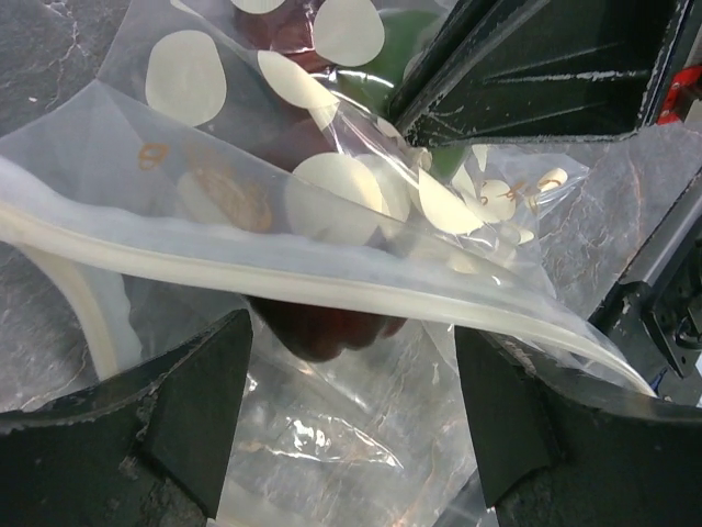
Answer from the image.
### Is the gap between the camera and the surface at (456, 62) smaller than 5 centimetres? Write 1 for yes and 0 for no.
0

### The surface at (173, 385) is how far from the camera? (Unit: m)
0.086 metres

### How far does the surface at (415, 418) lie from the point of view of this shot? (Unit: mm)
217 millimetres

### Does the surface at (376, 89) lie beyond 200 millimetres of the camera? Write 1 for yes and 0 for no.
0

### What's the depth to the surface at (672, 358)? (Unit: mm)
331 millimetres

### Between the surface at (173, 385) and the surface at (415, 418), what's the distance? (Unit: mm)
156 millimetres

